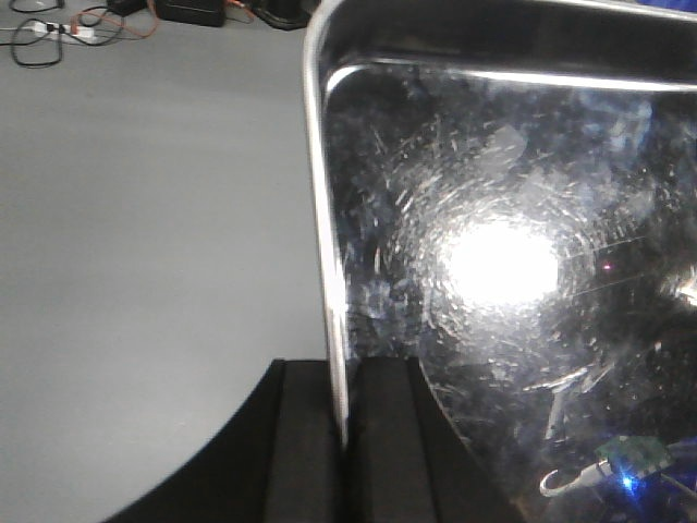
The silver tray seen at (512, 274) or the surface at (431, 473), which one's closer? the surface at (431, 473)
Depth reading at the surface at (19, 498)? 128.8 cm
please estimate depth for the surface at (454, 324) 16.5 cm
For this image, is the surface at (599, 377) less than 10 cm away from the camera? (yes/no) no
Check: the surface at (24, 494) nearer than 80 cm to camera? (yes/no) no
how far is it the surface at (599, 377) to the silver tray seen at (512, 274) 4.6 cm
